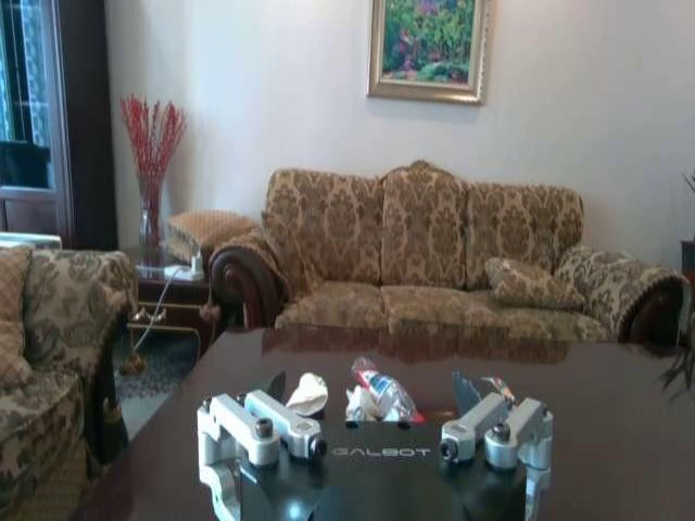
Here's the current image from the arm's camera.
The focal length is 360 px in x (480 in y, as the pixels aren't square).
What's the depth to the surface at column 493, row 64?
around 228cm
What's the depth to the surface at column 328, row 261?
around 203cm
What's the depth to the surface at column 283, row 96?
around 230cm
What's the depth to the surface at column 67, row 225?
around 199cm
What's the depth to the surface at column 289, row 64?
around 227cm
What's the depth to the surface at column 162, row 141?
around 221cm
